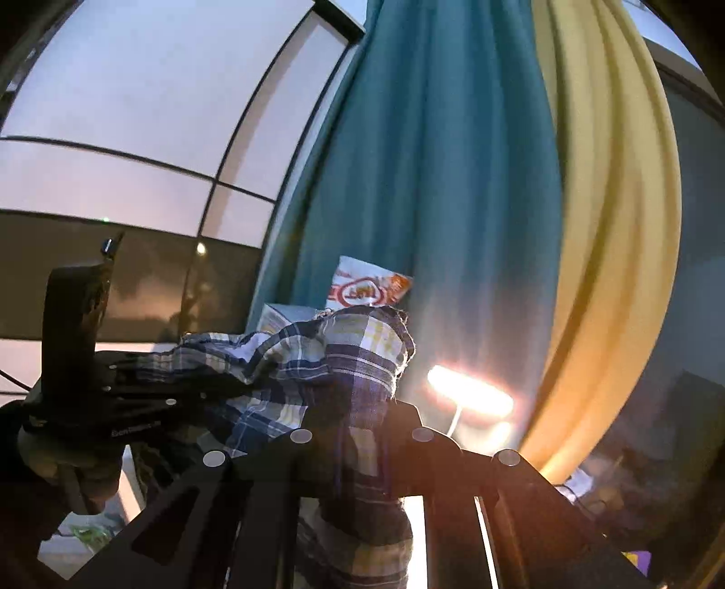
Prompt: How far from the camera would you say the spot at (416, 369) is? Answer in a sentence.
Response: The range from the camera to the spot at (416, 369) is 57.7 cm.

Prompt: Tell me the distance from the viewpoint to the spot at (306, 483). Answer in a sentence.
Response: The spot at (306, 483) is at a depth of 6.5 cm.

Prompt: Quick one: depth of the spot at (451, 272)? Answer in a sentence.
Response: The camera sees the spot at (451, 272) at a depth of 52.1 cm.

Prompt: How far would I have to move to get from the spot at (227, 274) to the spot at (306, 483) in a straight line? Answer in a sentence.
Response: From the spot at (227, 274) to the spot at (306, 483) it is 66.2 cm.

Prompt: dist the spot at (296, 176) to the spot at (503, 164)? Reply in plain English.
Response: Straight-line distance, the spot at (296, 176) to the spot at (503, 164): 49.9 cm.

